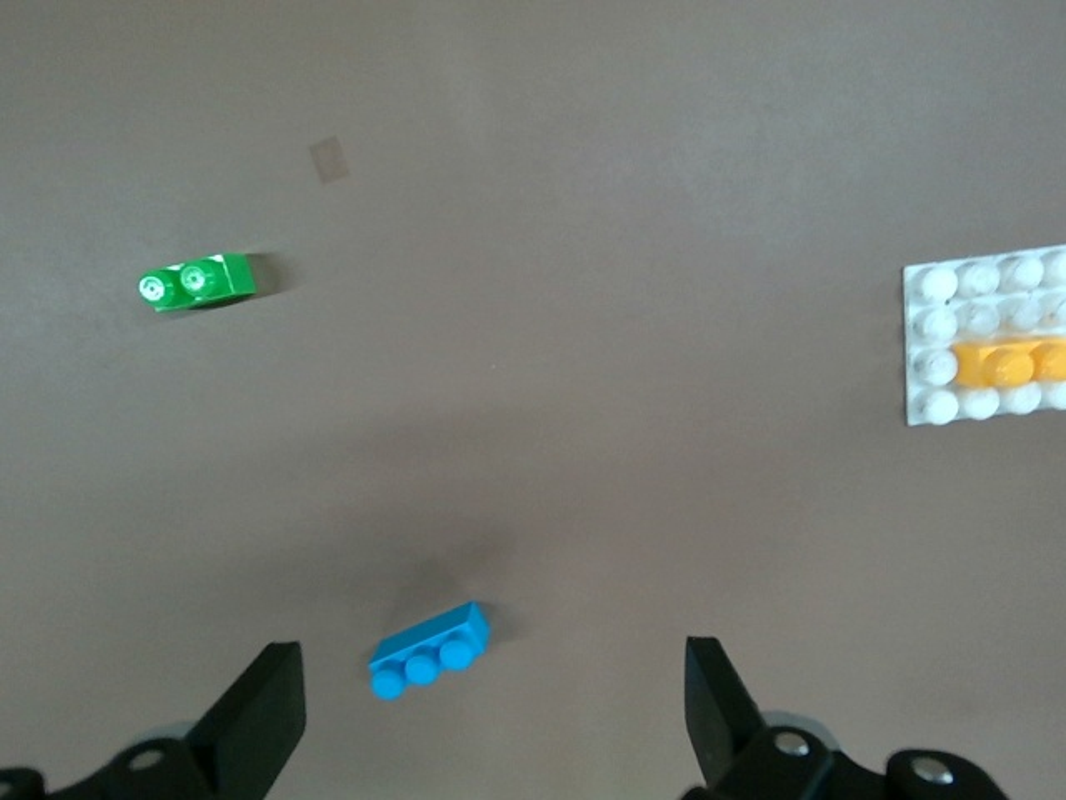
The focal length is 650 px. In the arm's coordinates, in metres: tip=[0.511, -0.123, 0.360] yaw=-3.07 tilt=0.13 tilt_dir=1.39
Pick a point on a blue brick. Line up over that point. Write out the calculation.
Blue brick: at (450, 640)
Where the gripper would land: (540, 385)
Error right in the picture ≈ -0.076 m
Error up in the picture ≈ -0.203 m
Picture right, in the arm's axes = (cos(yaw), sin(yaw)) = (cos(-3.07), sin(-3.07)) = (-0.997, -0.072)
Picture up, in the arm's axes = (-sin(yaw), cos(yaw)) = (0.072, -0.997)
Move = error right * picture right + error up * picture up = -0.076 * (-0.997, -0.072) + (-0.203) * (0.072, -0.997) = (0.061, 0.208) m
Target = tip + move = (0.511, -0.123) + (0.061, 0.208) = (0.572, 0.085) m
Distance to move = sqrt(0.061^2 + 0.208^2) = 0.217 m
Lined up already (within 0.02 m)? 0.217 >= 0.02, so no
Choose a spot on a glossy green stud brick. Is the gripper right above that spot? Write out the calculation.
Glossy green stud brick: at (217, 279)
Where the gripper would land: (540, 385)
Error right in the picture ≈ -0.232 m
Error up in the picture ≈ 0.091 m
Picture right, in the arm's axes = (cos(yaw), sin(yaw)) = (cos(-3.07), sin(-3.07)) = (-0.997, -0.072)
Picture up, in the arm's axes = (-sin(yaw), cos(yaw)) = (0.072, -0.997)
Move = error right * picture right + error up * picture up = -0.232 * (-0.997, -0.072) + 0.091 * (0.072, -0.997) = (0.238, -0.074) m
Target = tip + move = (0.511, -0.123) + (0.238, -0.074) = (0.749, -0.197) m
Distance to move = sqrt(0.238^2 + (-0.074)^2) = 0.249 m
Lined up (within 0.02 m)? 0.249 >= 0.02, so no
